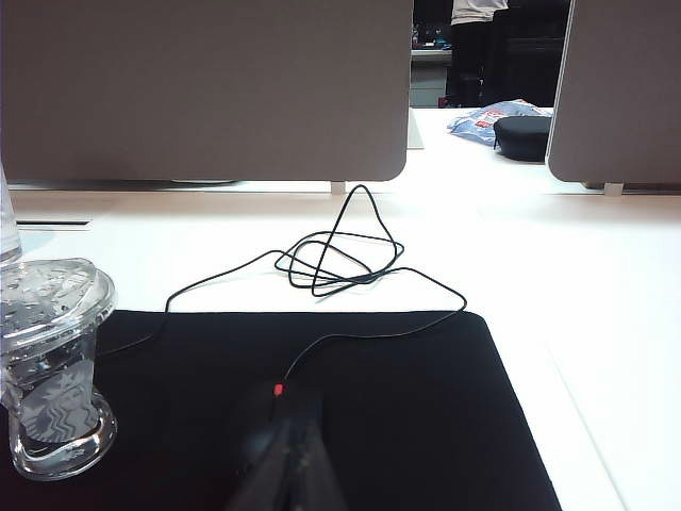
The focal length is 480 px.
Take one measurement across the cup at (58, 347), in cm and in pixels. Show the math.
True size ≈ 12.6 cm
Edges: (58, 259), (58, 479)
Size in pixels = 479 − 259 = 220 px
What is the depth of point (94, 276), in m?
0.270
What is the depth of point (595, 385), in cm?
34.6
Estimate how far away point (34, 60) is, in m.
0.664
